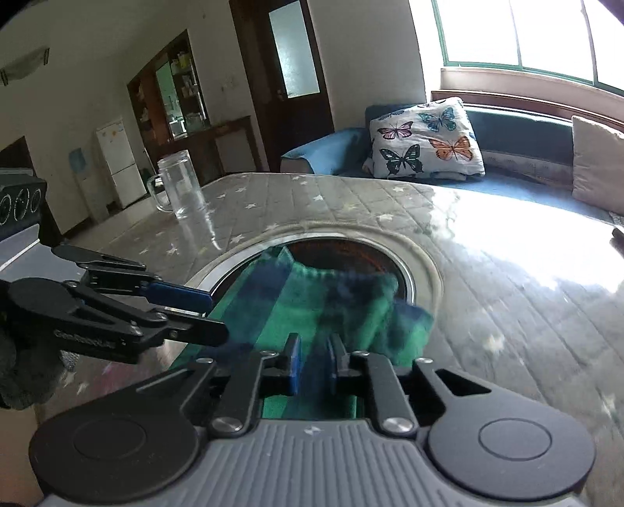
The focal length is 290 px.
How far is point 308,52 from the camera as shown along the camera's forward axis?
6.870ft

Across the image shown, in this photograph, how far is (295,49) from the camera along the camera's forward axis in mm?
2117

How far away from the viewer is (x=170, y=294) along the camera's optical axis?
0.21m

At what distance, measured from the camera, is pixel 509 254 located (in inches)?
11.39

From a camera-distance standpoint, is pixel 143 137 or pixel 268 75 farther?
pixel 143 137

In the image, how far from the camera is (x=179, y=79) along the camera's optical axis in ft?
9.28

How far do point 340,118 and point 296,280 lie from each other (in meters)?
2.13

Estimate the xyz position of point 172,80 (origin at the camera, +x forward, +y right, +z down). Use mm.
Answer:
(3067, -1950, -2676)

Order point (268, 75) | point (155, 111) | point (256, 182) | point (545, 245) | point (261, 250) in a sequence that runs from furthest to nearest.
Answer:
1. point (155, 111)
2. point (268, 75)
3. point (256, 182)
4. point (261, 250)
5. point (545, 245)

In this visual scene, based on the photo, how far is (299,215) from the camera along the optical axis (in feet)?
1.57

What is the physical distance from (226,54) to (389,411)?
316.9cm

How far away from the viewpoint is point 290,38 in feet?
6.73

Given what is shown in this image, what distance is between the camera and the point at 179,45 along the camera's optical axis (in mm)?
2414

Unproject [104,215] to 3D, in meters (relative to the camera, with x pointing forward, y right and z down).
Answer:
(3.717, -3.310, -0.899)

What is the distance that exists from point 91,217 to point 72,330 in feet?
16.08

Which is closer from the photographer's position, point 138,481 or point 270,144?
point 138,481

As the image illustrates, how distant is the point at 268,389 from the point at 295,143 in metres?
2.83
